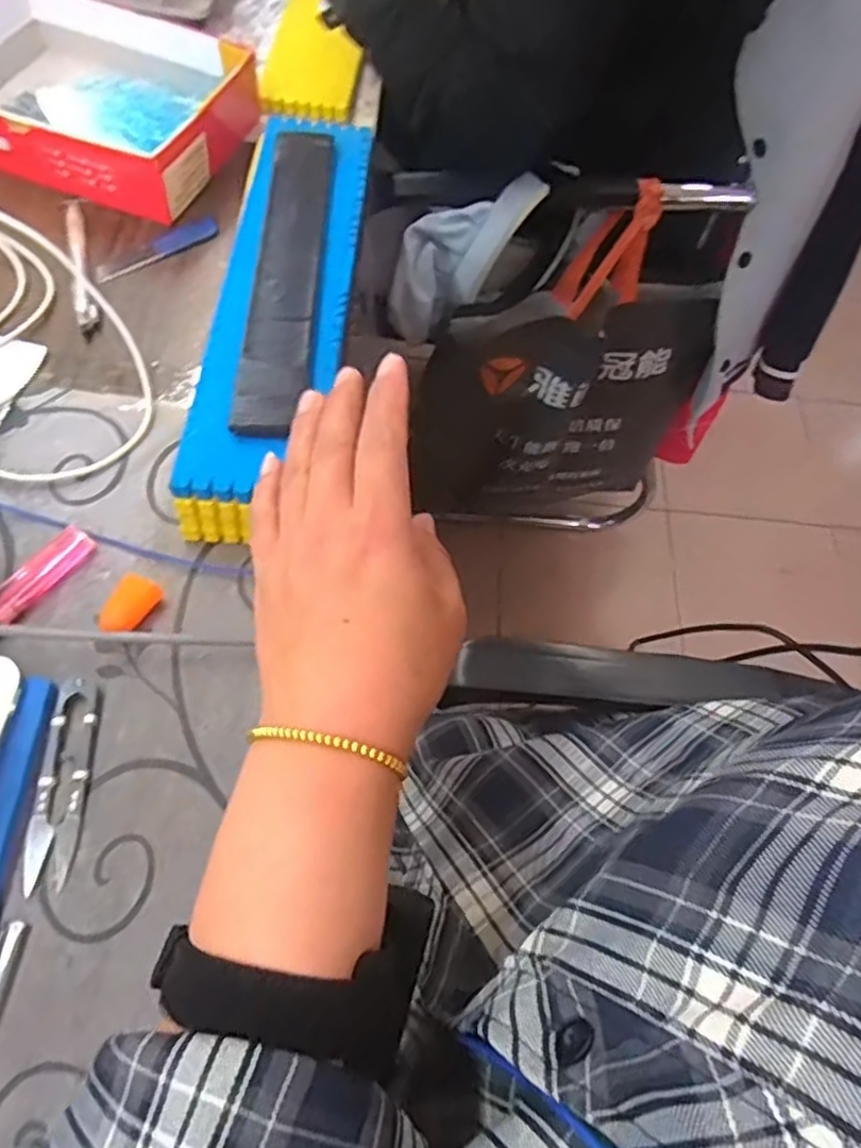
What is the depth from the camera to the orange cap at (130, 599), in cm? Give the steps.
Edges: (147, 577), (107, 632)
Physical span across the line of sight ≈ 3.8 cm
Span in pixels = √((147 - 107)² + (632 - 577)²) = 68 px
Focal length ≈ 720 px
Depth = focal length · physical span / span in pixels = 720 · 3.8 / 68 = 40.2 cm
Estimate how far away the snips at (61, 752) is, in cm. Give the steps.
Edges: (77, 679), (33, 895)
Physical span across the line of sight ≈ 11.1 cm
Span in pixels = √((77 - 33)² + (895 - 679)²) = 220 px
Depth = focal length · physical span / span in pixels = 720 · 11.1 / 220 = 36.3 cm
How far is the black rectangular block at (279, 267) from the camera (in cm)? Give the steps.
Edges: (314, 134), (264, 438)
Physical span across the line of sight ≈ 20.4 cm
Span in pixels = √((314 - 264)² + (438 - 134)²) = 308 px
Depth = focal length · physical span / span in pixels = 720 · 20.4 / 308 = 47.7 cm
